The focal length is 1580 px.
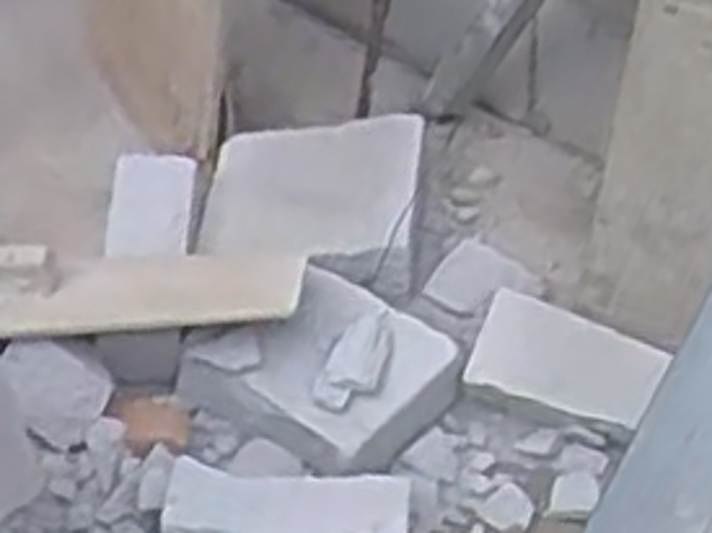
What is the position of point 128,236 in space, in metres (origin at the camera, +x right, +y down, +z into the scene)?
(-0.205, -0.027, 1.442)

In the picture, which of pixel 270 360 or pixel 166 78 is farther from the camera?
pixel 166 78

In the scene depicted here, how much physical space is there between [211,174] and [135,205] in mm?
121

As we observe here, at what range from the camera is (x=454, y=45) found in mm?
1499

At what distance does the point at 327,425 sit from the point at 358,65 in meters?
0.471

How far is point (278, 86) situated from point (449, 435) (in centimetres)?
55.3

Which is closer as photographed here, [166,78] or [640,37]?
[640,37]

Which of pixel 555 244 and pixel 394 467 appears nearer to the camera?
pixel 394 467

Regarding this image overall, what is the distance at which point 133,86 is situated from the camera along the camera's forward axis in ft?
5.405

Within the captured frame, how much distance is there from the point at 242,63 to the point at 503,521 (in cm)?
69.5

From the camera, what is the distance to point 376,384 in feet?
4.272

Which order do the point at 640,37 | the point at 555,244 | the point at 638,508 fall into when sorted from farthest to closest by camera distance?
1. the point at 555,244
2. the point at 640,37
3. the point at 638,508

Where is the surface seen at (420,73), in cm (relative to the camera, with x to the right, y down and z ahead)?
(6.5, -19.3, 158.1)

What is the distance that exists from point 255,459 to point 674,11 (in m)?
0.511

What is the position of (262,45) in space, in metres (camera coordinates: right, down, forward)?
(-0.102, -0.243, 1.748)

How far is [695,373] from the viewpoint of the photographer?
0.427 meters

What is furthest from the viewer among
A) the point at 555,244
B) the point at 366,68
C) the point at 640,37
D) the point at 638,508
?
the point at 366,68

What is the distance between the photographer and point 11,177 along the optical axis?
1.663 meters

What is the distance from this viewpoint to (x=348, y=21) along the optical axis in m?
1.623

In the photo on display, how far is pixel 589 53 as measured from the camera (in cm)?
144.5

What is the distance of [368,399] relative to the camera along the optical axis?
130.2 centimetres

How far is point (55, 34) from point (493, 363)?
691 mm

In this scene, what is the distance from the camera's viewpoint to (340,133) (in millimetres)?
1492
